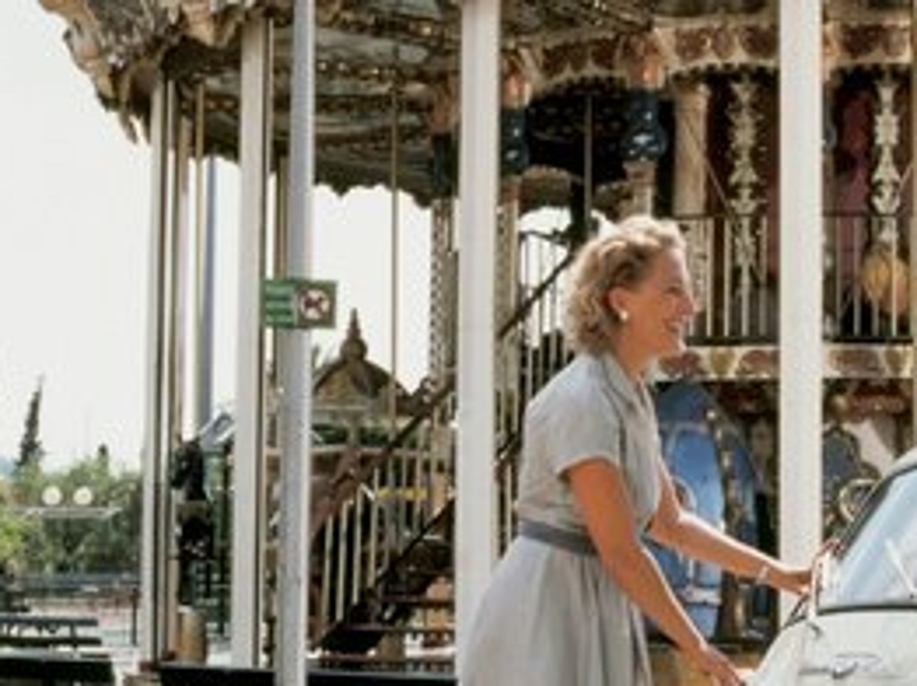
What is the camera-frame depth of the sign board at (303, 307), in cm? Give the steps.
Opposite edges: (261, 303), (337, 303)
True size across the view ~ 35.9 cm
Size in pixels = 337 - 261 = 76 px
Focal length ~ 2490 px
Depth = focal length * true size / size in pixels = 2490 * 35.9 / 76 = 1176.2 cm
